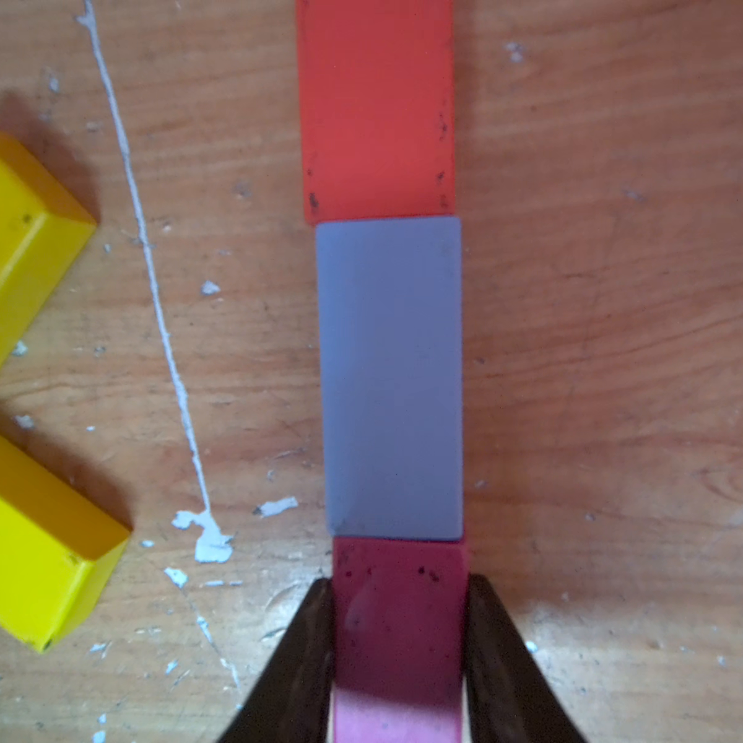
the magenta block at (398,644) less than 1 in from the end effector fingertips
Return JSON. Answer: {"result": true}
